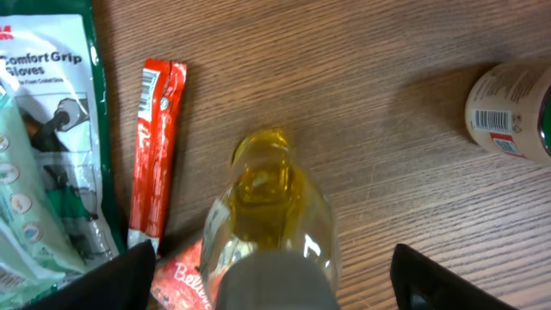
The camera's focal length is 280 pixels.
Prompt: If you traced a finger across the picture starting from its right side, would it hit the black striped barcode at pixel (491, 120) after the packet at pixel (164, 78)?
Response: no

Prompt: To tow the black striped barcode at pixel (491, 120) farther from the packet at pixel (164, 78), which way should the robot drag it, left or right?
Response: right

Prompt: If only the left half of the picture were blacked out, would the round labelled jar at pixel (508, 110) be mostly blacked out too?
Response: no

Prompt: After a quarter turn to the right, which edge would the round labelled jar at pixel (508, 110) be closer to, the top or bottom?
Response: bottom

